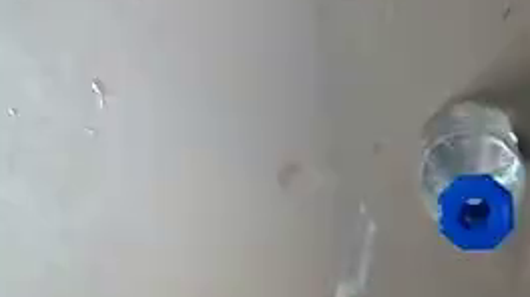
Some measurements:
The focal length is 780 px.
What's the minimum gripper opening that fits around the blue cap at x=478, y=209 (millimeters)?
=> 34 millimeters
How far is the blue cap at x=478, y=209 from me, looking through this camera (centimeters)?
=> 36.8 centimeters
